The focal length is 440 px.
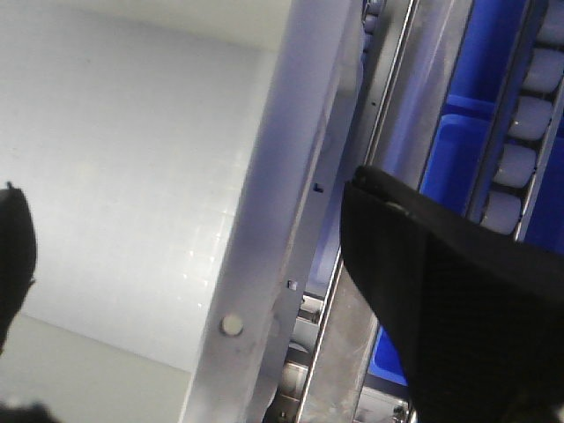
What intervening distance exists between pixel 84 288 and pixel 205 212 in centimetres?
12.1

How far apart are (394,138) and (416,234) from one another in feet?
0.80

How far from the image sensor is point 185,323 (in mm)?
336

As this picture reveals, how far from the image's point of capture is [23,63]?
14.64 inches

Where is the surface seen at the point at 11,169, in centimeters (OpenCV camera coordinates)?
(-22.8, -2.3, 37.0)

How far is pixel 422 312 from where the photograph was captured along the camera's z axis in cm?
8.8

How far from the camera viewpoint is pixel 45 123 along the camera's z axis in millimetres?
367

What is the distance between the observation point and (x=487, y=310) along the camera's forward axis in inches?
2.71

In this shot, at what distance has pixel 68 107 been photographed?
0.36 m

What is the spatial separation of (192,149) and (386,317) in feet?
0.85

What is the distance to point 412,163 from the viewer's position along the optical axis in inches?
12.39

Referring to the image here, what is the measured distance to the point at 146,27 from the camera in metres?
0.35

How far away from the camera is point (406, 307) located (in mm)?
94

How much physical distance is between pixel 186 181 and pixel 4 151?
0.542 ft

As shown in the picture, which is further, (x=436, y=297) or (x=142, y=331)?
(x=142, y=331)

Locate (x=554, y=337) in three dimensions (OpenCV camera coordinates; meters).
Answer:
(0.036, 0.019, 0.058)

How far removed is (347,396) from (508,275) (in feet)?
0.88

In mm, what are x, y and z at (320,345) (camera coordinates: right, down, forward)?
(27, 106, 309)

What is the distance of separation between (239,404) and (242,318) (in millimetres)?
25

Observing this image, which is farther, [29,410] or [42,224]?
[42,224]
